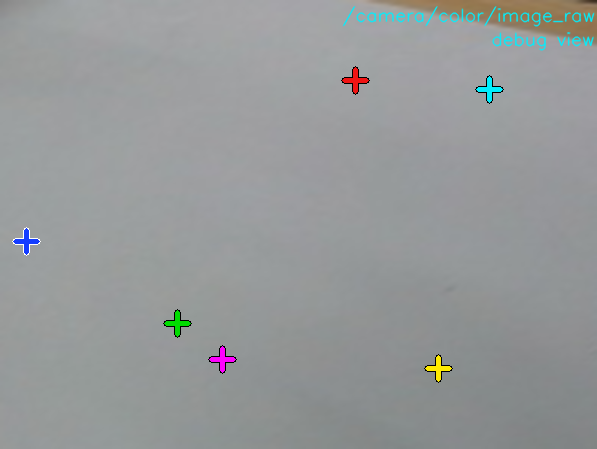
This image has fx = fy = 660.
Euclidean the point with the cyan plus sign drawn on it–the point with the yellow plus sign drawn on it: 0.186 m
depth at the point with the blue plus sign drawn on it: 0.297 m
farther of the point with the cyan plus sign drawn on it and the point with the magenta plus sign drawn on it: The point with the cyan plus sign drawn on it
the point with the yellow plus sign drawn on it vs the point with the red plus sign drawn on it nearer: The point with the yellow plus sign drawn on it
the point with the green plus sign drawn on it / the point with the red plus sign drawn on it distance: 0.191 m
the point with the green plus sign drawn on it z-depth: 0.263 m
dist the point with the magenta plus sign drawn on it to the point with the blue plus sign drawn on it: 0.116 m
